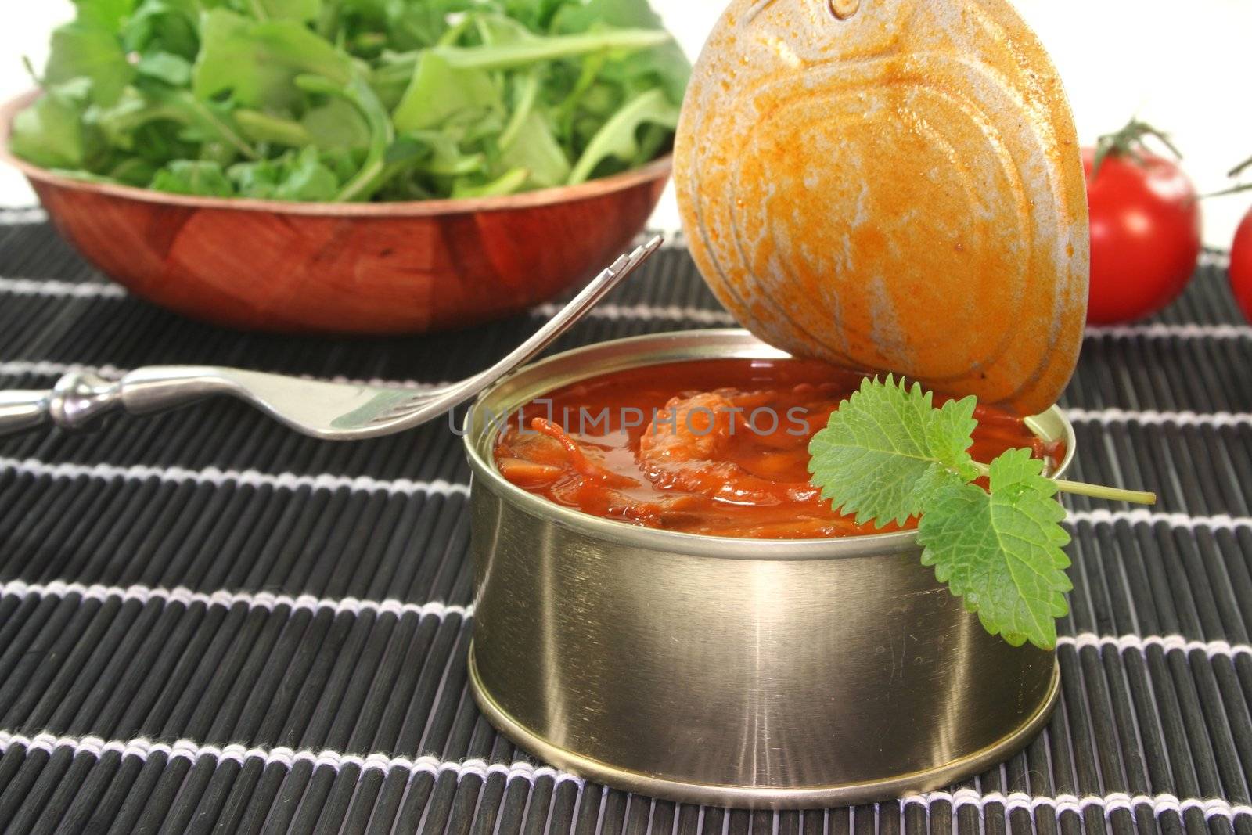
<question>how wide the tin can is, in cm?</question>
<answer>8.5</answer>
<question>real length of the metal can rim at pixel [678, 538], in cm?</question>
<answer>8.7</answer>
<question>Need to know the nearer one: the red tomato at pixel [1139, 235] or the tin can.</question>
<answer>tin can</answer>
